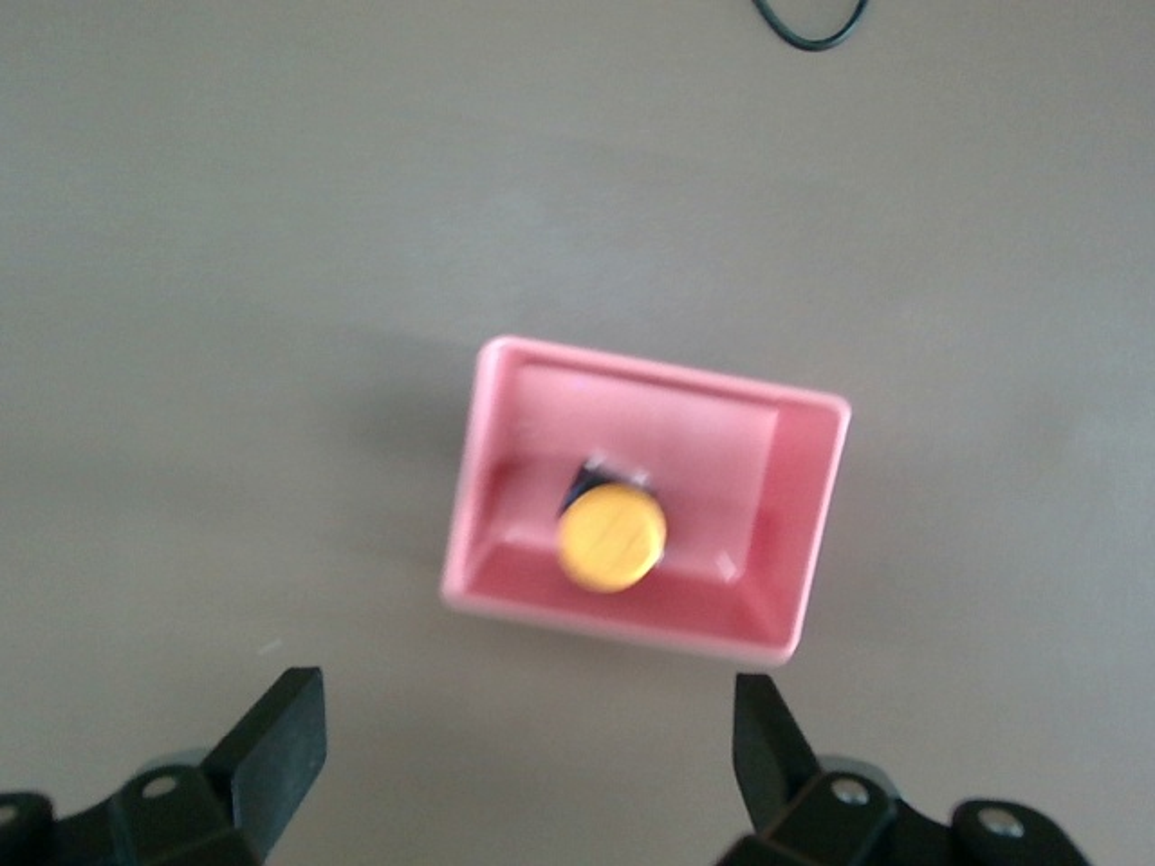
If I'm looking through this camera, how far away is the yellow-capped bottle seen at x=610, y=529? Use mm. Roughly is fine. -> Around 260 mm
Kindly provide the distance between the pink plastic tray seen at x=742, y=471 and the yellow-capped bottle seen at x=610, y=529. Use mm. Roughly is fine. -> Around 108 mm
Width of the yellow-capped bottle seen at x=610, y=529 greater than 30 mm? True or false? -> True
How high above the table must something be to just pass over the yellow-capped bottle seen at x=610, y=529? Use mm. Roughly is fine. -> Around 86 mm
